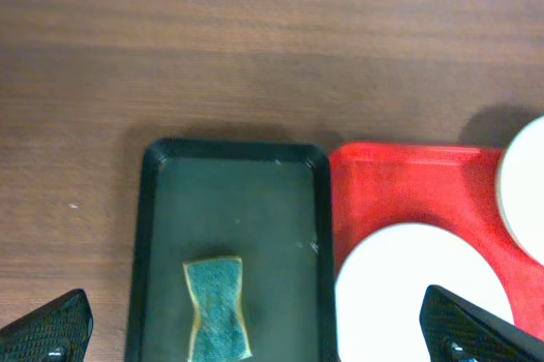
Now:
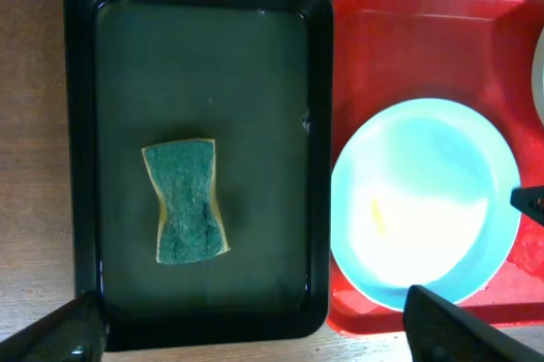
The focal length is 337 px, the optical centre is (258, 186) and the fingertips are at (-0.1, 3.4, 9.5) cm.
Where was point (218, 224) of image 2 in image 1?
[243, 331]
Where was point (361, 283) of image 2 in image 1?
out of view
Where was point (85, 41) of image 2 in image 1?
[150, 185]
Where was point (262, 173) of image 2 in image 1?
[279, 285]
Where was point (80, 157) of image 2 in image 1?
[137, 272]
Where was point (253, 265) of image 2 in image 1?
out of view
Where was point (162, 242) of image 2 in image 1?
[196, 345]
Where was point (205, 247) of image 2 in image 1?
[231, 351]
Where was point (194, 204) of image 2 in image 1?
[224, 312]
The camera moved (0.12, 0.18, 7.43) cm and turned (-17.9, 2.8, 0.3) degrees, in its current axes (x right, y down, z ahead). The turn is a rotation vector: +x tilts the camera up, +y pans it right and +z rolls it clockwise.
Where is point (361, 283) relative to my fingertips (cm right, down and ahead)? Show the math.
In image 1: out of view, so can't triangulate
Estimated depth: about 29.3 cm
Right of the camera = (x - centre x) * depth / focal length = (361 - 258) * 29.3 / 337 = 9.0 cm
Down from the camera = (y - centre y) * depth / focal length = (283 - 186) * 29.3 / 337 = 8.4 cm
From the fingertips = (right, down, depth) - fingertips = (9.0, 8.4, 29.3) - (-0.1, 3.4, 9.5) = (9.1, 5.0, 19.8) cm
Would closing now pinch that exact spot? no
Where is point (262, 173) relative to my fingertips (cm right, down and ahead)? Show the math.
In image 1: (279, 285)
Lens distortion: small
Without the rotation = (279, 285) rotated by (17.9, -2.8, -0.3) degrees = (262, 177)
Disparity in y = 177 - 173 = 4 px, too small to triangulate
Estimated depth: about 28.5 cm
Right of the camera = (x - centre x) * depth / focal length = (262 - 258) * 28.5 / 337 = 0.3 cm
Down from the camera = (y - centre y) * depth / focal length = (173 - 186) * 28.5 / 337 = -1.1 cm
From the fingertips = (right, down, depth) - fingertips = (0.3, -1.1, 28.5) - (-0.1, 3.4, 9.5) = (0.4, -4.5, 19.0) cm
Would closing now pinch that exact spot? no
